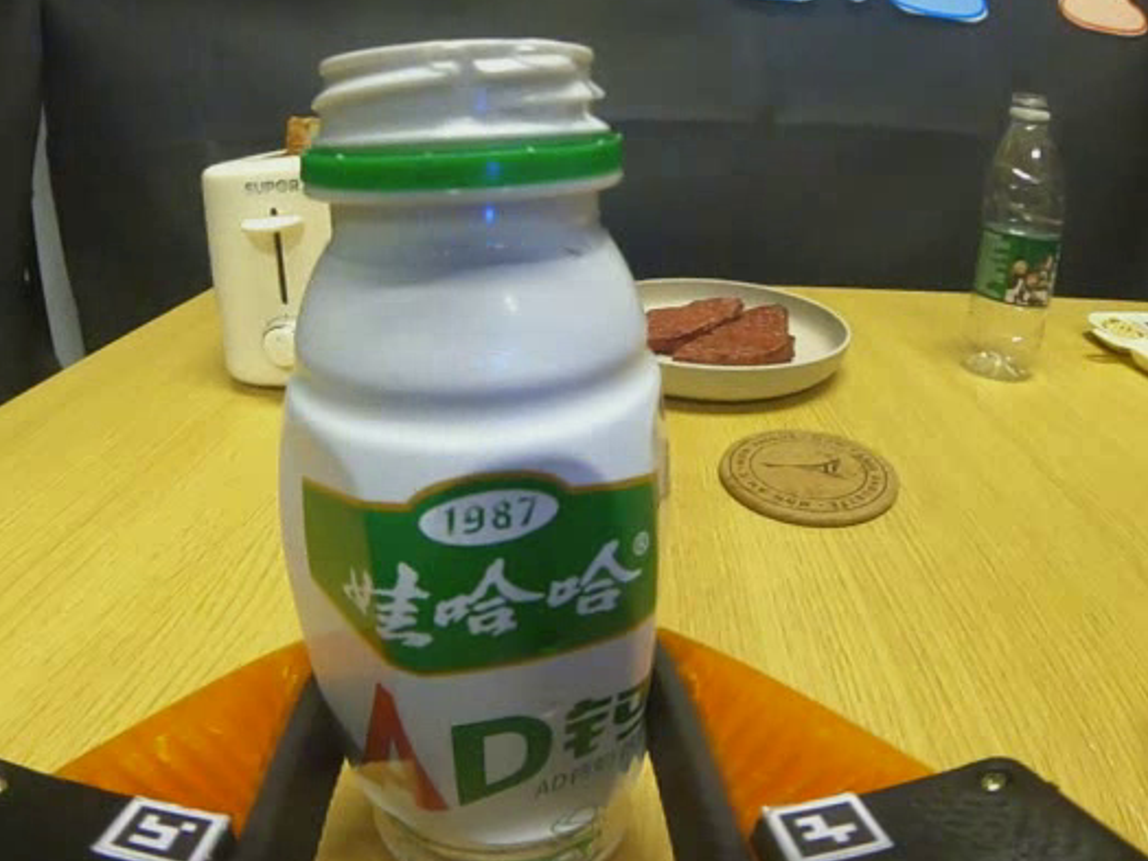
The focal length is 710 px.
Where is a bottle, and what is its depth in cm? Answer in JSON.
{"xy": [474, 467], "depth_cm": 8.0}
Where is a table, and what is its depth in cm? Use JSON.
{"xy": [3, 577], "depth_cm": 23.4}
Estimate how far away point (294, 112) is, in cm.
74.4
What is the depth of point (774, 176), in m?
0.72
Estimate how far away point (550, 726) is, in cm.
9.4
